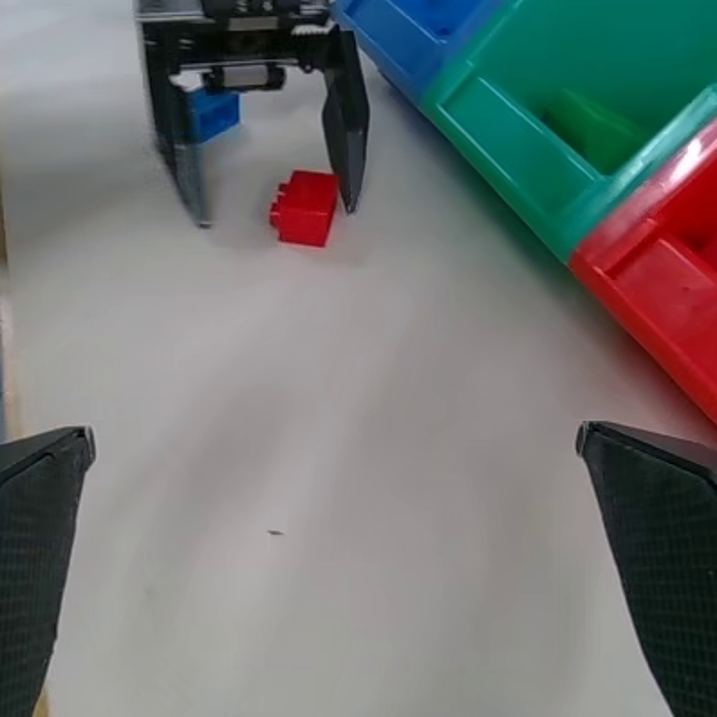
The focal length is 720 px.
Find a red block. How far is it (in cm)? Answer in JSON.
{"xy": [302, 212], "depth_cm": 27.1}
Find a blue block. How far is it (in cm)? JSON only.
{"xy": [214, 111], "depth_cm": 32.7}
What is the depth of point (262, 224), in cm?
28.9
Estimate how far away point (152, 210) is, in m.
0.294
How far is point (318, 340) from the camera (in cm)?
24.2
